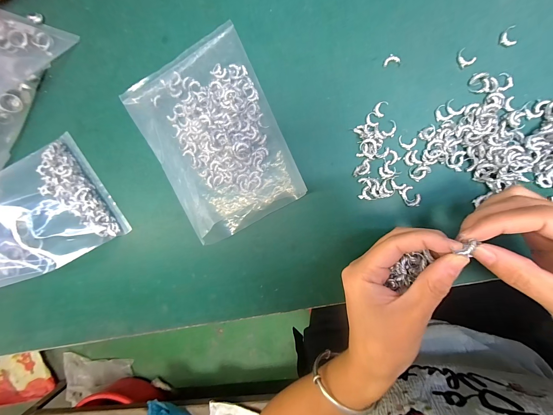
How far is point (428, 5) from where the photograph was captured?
0.747ft

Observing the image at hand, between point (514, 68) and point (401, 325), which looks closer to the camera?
point (401, 325)

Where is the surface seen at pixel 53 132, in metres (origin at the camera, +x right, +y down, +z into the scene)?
(-0.275, -0.092, 0.303)

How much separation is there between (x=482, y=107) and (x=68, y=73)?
44.3cm

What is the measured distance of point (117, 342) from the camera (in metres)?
1.186

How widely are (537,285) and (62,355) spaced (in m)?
1.765

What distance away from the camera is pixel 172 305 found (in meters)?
0.293

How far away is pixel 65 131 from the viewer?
299 millimetres

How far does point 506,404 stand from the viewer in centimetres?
18.7

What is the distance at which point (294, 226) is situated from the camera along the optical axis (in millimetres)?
260

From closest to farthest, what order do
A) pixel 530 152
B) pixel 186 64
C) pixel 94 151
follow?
pixel 530 152 → pixel 186 64 → pixel 94 151

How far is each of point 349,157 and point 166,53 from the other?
23.3 cm

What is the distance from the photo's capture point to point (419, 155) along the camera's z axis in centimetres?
23.4

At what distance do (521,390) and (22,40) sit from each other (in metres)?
0.617

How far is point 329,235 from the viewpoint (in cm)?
25.4

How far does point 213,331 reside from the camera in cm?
107.8

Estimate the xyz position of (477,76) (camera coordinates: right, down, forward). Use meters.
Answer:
(0.181, -0.118, 0.221)

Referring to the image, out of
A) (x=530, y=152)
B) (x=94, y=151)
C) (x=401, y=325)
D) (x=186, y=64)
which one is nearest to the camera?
(x=401, y=325)

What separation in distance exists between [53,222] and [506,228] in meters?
0.399

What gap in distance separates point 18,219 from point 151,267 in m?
0.134

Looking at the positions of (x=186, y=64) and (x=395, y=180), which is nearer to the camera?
(x=395, y=180)

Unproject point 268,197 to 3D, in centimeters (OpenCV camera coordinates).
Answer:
(-0.8, -1.1, 26.4)

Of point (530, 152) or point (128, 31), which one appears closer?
point (530, 152)
